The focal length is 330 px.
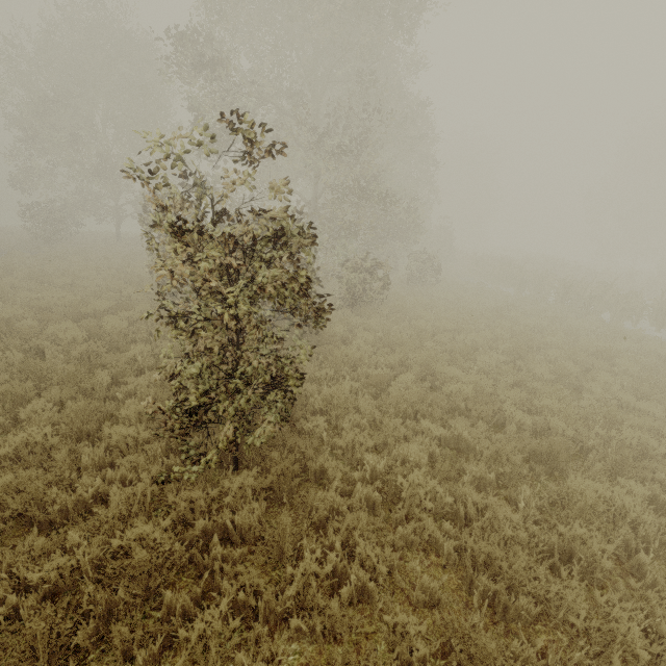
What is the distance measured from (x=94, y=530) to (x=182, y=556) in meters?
1.00

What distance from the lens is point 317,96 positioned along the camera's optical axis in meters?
18.2

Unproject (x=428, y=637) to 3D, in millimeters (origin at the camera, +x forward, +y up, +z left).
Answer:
(3223, -2946, -921)

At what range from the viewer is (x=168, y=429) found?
4.05 m

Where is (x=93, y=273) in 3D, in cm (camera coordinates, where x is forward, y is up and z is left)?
(1490, 268, 1073)

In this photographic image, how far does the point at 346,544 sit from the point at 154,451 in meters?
3.05

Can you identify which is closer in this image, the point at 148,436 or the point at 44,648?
the point at 44,648

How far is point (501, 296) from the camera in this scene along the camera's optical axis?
695 inches

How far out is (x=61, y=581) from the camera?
3.26m

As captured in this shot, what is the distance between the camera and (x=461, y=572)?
3.86 metres

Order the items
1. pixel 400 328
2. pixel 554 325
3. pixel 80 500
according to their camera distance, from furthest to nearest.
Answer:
pixel 554 325 → pixel 400 328 → pixel 80 500

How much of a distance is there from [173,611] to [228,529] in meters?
0.94

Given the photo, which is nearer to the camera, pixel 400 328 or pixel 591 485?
pixel 591 485

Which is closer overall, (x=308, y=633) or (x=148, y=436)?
(x=308, y=633)

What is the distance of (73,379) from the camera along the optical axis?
20.5 ft

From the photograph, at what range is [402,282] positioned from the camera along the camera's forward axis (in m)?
19.5

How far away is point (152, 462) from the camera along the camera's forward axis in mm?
4805

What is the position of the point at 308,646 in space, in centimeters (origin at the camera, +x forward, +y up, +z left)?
(307, -290, 23)

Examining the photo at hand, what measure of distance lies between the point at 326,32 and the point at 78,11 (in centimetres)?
1616

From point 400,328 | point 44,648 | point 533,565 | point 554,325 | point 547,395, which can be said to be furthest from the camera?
point 554,325

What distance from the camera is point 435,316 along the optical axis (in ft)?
41.4

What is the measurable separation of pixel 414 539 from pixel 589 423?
4.68 metres
